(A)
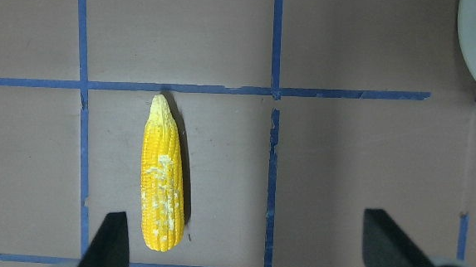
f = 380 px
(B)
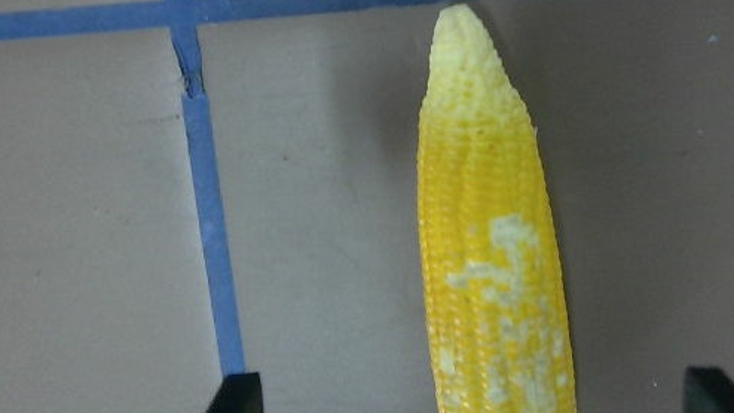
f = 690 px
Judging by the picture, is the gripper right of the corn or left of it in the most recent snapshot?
Left
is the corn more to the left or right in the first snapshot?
Left
